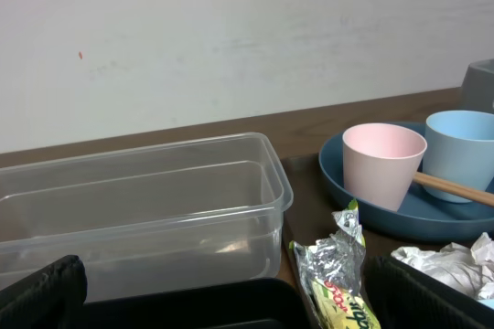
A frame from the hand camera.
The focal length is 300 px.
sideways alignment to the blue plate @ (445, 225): Right by 18.8 cm.
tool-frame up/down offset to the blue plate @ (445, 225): Down by 8.2 cm.
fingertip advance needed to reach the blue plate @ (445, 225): 13.0 cm.
